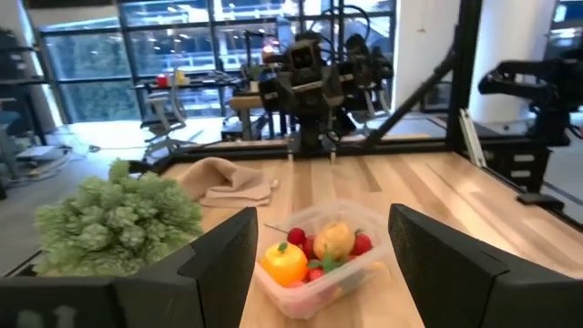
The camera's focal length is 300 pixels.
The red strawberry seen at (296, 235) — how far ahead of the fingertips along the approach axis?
20.8 cm
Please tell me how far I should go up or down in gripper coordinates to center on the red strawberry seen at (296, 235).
down by 14.2 cm
